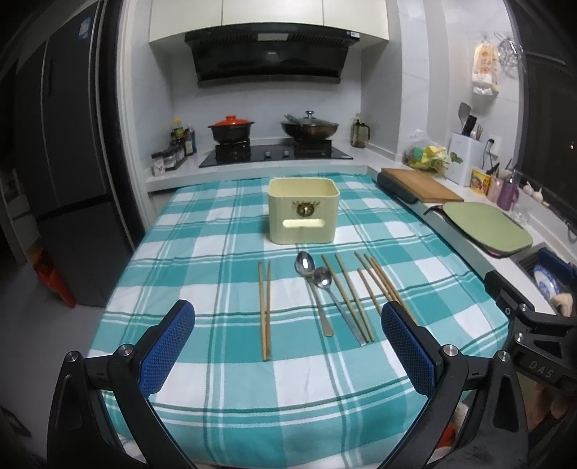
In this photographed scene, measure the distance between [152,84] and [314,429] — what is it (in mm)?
1364

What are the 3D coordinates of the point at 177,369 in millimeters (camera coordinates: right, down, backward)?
(-162, 194, -260)

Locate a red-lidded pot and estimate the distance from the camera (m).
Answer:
[231, 126], 0.976 m

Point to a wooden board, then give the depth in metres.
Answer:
(420, 183), 0.697 metres

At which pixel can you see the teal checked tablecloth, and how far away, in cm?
(201, 252), 50.3 cm

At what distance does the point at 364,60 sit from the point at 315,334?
62.37 inches

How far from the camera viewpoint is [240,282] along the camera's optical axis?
42.5 cm

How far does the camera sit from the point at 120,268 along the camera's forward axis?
0.969 metres

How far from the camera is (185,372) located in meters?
0.257

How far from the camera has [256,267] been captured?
46.3 centimetres

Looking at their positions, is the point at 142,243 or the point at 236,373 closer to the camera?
the point at 236,373

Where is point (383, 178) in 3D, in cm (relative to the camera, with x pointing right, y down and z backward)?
(38.6, -24.1, -80.2)

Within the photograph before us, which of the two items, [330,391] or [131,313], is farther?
[131,313]

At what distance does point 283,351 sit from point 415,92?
1.258m

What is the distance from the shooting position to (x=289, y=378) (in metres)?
0.262

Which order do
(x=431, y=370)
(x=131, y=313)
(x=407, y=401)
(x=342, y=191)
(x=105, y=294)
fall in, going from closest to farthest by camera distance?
(x=431, y=370)
(x=407, y=401)
(x=131, y=313)
(x=342, y=191)
(x=105, y=294)

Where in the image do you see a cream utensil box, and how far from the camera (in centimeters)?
[303,210], 47.9 centimeters

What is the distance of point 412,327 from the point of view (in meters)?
0.079

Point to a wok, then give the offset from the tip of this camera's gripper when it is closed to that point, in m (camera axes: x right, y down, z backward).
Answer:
[309, 126], offset (0.110, -0.580, -0.847)

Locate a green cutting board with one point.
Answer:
(487, 229)

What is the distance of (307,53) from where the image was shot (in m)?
0.927

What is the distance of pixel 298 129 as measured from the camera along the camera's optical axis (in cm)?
100.9

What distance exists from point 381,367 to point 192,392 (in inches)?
10.63
